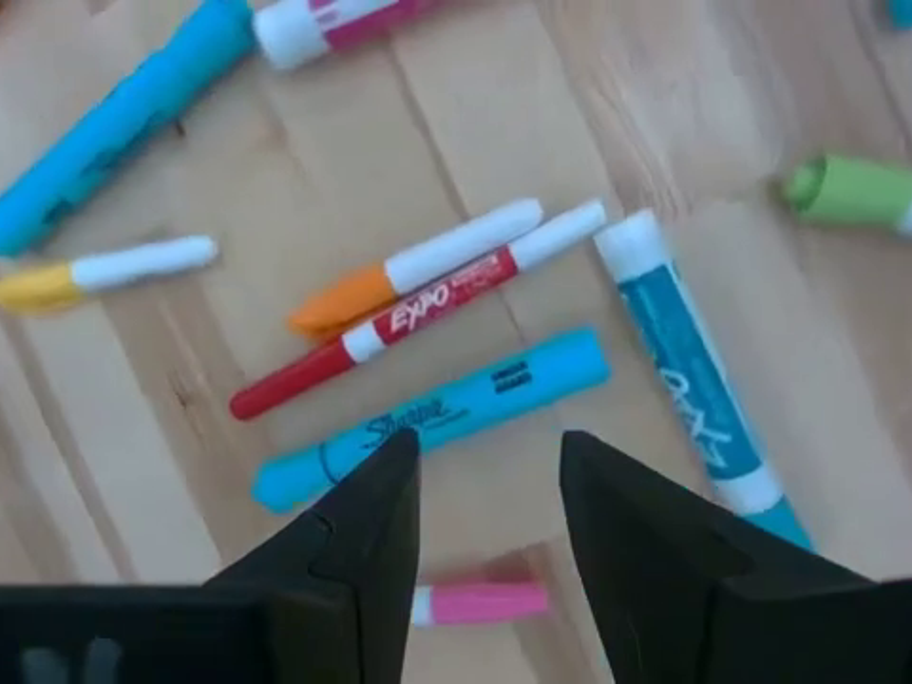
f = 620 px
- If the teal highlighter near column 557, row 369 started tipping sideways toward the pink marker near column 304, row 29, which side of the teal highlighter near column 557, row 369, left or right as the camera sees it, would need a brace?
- left
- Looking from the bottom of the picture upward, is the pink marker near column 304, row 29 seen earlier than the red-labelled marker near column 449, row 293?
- no
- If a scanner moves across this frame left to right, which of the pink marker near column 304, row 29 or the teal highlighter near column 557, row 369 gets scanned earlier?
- the pink marker
